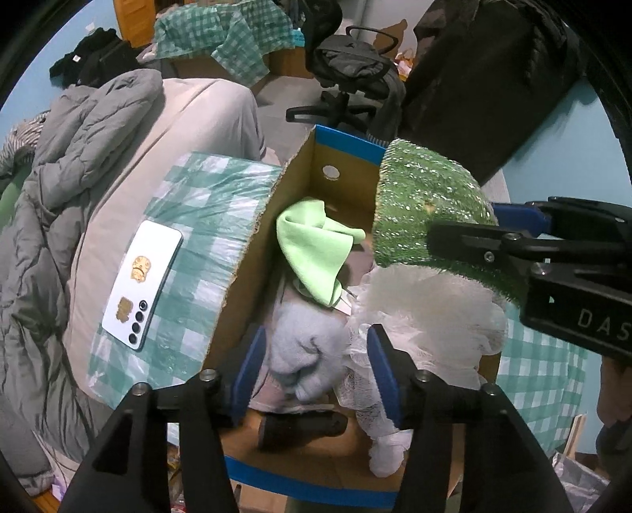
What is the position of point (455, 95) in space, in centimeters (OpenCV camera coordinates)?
(52.4, -63.5, 62.1)

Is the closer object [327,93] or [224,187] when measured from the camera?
[224,187]

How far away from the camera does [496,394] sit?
0.196 ft

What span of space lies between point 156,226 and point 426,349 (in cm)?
33.4

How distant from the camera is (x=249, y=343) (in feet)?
0.326

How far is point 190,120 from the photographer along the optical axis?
666 mm

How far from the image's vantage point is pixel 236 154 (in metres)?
0.913

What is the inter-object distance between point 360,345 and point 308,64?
1218 mm

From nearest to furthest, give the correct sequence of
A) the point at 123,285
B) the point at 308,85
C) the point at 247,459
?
the point at 247,459 < the point at 123,285 < the point at 308,85

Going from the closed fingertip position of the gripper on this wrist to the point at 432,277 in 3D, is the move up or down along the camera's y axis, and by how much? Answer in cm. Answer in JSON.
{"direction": "up", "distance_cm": 2.6}

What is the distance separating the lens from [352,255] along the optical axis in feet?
0.901

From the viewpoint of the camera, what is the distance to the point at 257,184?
1.027ft

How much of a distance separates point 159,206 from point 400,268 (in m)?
0.318

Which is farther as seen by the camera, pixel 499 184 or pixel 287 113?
pixel 287 113

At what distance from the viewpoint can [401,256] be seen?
12.2 cm

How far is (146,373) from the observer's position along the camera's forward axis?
21.9 centimetres

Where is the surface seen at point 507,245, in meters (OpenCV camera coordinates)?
(0.073, -0.008, 0.070)

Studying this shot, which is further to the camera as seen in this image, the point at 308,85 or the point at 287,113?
the point at 308,85

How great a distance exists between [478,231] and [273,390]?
0.188 meters

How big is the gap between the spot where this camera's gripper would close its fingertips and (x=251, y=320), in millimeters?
108

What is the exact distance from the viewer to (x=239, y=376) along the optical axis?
79mm

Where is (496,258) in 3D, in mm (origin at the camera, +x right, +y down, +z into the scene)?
(73, -3, 78)

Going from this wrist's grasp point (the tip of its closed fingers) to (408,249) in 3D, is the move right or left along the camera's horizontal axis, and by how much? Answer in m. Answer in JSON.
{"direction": "right", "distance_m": 0.049}

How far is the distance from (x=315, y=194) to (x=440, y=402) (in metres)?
0.284

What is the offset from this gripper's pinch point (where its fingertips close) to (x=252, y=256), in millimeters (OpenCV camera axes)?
(-47, -42, 49)

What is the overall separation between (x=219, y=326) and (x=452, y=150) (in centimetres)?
115.3

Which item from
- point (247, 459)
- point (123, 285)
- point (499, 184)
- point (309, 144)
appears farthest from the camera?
point (499, 184)
